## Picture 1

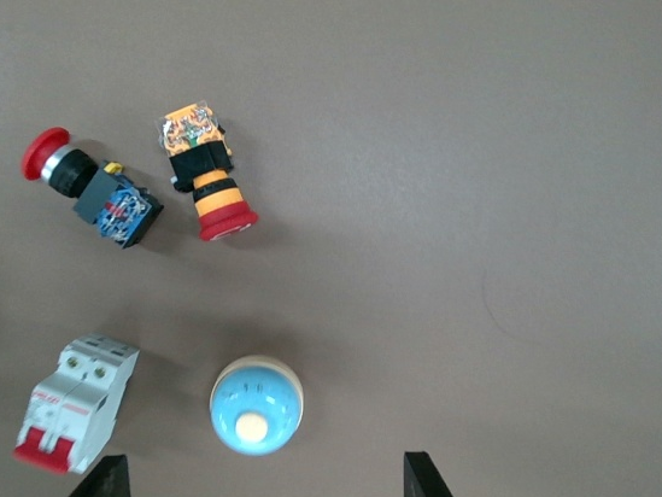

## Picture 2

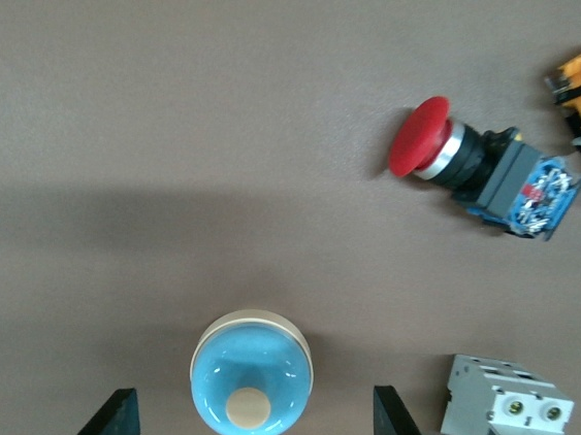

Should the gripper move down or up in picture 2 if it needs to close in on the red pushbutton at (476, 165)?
Up
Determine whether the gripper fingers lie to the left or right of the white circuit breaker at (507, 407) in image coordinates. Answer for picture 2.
Left
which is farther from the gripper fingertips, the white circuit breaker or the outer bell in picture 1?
The white circuit breaker
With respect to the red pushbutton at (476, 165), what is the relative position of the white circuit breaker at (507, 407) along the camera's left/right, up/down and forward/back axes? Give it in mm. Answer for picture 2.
Right: 16 mm, then down: 107 mm, then forward: 4 mm
